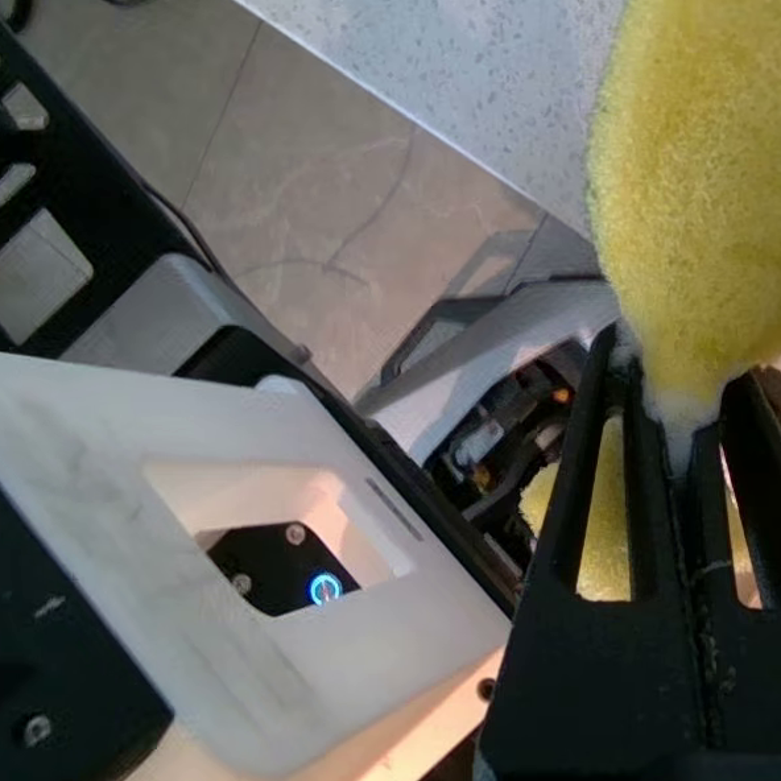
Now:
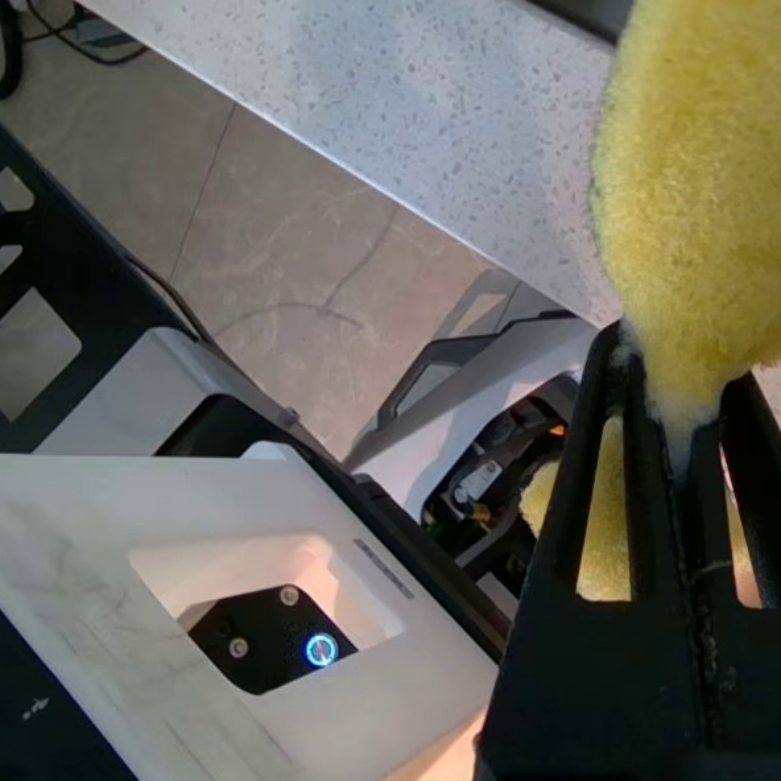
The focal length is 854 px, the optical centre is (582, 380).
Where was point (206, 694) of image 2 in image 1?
[221, 609]
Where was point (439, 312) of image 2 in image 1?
[446, 272]
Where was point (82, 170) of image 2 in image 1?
[88, 113]
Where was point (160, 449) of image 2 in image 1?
[174, 373]
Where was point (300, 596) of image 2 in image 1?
[306, 535]
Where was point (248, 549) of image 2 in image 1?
[260, 478]
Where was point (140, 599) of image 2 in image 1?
[155, 512]
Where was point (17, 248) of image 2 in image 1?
[30, 168]
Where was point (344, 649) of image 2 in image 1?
[349, 589]
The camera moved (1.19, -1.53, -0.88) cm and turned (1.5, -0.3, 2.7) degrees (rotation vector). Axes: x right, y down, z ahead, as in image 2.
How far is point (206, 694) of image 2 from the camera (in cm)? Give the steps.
In image 1: (221, 609)
Lens distortion: small
Corrected for the turn = (221, 609) rotated by (-1.5, 0.3, -2.7) degrees = (235, 649)
Parallax in y = 649 - 694 = -45 px
Pixels from centre = 649 - 380 = 269 px
Depth = (focal length * move down - pixels from centre * move ahead) / parallax = (854 * (-1.53) - 269 * (-0.88)) / (-45) = (-1306.62 - (-236.72)) / (-45) = -1069.9 / (-45) = 23.8 cm
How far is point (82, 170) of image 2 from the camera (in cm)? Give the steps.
In image 1: (88, 113)
Lens distortion: small
Corrected for the turn = (88, 113) rotated by (-1.5, 0.3, -2.7) degrees = (86, 161)
Parallax in y = 161 - 170 = -9 px, too small to triangulate
Estimated depth: about 161.3 cm
